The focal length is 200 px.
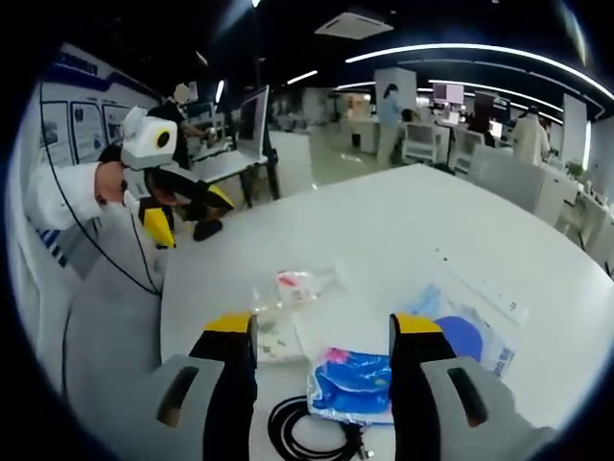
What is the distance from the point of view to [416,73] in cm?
372.9

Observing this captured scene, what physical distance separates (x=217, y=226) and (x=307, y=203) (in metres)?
0.296

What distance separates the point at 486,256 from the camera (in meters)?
0.358

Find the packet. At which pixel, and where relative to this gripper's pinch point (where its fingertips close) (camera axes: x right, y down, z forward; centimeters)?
(351,383), offset (2.9, 13.3, 5.5)

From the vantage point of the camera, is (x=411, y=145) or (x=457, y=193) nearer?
(x=457, y=193)

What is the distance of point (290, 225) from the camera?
1.812 feet

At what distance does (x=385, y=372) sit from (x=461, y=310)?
168 mm

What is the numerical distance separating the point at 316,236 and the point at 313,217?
0.094m

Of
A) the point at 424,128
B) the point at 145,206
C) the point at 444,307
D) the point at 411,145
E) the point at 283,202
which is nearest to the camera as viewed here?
the point at 145,206

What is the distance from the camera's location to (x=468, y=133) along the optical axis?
1.709 meters

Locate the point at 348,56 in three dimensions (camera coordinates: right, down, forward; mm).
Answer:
(800, -4328, 3865)

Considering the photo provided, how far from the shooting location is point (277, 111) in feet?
15.279

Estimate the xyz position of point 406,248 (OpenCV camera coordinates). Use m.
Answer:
(0.201, 0.054, 0.429)

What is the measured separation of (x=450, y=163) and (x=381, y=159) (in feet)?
4.250

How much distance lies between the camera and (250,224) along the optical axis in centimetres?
57.9

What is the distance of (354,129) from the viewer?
4529 mm

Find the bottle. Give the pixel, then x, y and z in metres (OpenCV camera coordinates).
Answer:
[297, 285], at (-0.031, 0.096, 0.306)

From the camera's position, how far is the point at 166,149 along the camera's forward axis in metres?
0.208

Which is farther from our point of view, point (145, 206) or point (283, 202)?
point (283, 202)
